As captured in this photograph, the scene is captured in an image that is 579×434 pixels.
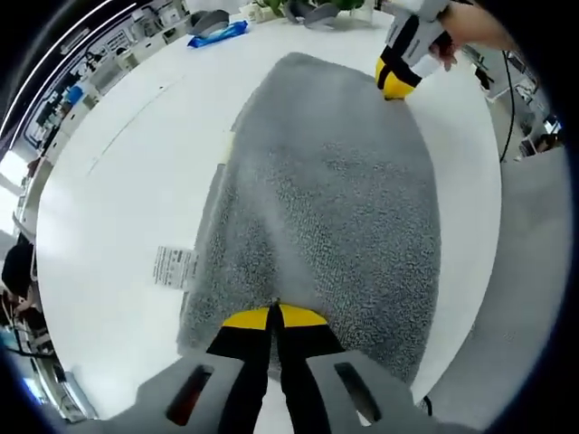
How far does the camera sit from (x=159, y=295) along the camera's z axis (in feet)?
0.445

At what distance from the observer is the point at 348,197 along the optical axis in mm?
124

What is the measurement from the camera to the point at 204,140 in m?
0.183

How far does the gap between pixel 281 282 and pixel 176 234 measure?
104 millimetres

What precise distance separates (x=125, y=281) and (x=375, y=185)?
9.79 inches

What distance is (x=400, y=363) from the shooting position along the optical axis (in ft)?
0.269

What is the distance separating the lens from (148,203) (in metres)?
0.167

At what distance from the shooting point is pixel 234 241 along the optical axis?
121mm

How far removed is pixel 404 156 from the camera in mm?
132

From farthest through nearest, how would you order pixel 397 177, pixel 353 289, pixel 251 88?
1. pixel 251 88
2. pixel 397 177
3. pixel 353 289

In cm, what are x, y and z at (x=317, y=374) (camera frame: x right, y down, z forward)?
(1.1, 5.0, 4.7)

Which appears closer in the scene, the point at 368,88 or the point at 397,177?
the point at 397,177

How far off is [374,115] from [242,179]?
0.137 m

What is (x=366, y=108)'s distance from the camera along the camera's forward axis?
15.1 cm

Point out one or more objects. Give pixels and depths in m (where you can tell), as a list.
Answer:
- grey towel [334,199]: 0.124 m
- blue packet [217,33]
- white care label [175,267]
- white table [118,181]

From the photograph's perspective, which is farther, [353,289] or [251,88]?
[251,88]

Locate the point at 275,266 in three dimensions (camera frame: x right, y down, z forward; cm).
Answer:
(-0.4, 2.8, 11.3)

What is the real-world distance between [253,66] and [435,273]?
35.0 centimetres
